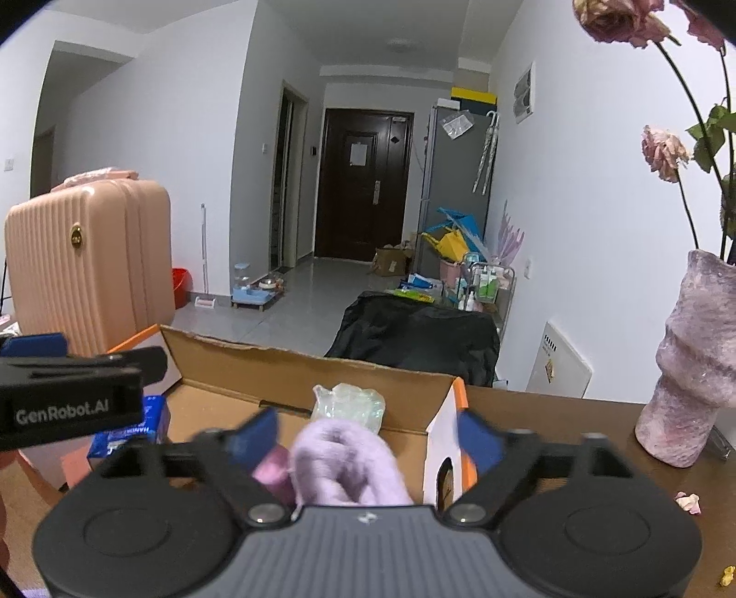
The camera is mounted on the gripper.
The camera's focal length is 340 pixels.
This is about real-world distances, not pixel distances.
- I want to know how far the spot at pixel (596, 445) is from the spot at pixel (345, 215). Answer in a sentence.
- My estimate is 4.74 m.
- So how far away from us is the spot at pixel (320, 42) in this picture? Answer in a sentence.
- It's about 2.76 m away.
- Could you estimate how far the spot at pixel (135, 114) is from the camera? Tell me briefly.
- Maybe 2.09 m.
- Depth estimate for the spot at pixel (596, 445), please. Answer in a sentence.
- I'd estimate 0.08 m.
